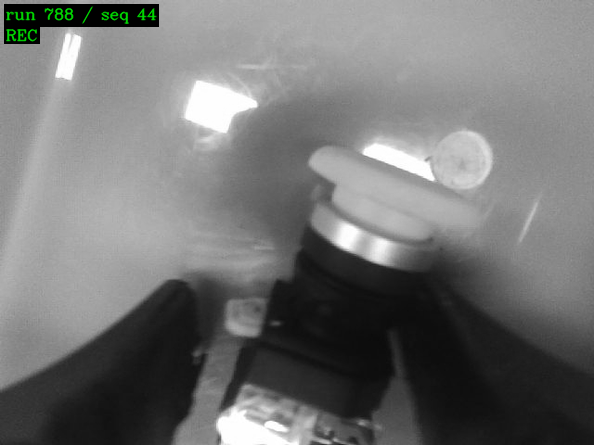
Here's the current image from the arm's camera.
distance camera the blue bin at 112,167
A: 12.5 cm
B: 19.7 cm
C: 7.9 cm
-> A
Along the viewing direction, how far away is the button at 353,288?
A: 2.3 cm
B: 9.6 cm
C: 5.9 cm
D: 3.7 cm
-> B
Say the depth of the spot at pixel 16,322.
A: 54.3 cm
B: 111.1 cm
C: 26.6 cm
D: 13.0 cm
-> D
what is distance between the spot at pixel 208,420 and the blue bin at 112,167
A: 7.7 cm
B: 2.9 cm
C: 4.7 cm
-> A
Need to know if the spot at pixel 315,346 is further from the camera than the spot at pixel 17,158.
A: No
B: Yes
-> A
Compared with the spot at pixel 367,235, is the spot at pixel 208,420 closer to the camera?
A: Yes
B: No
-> B
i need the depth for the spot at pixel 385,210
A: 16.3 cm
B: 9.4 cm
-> B
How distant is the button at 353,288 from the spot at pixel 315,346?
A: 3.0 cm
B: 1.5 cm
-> B
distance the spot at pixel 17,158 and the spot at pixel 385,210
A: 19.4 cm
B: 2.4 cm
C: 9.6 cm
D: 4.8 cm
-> C
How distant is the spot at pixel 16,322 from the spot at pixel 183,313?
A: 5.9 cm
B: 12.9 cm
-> A
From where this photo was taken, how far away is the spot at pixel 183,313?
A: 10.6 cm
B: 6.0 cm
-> A
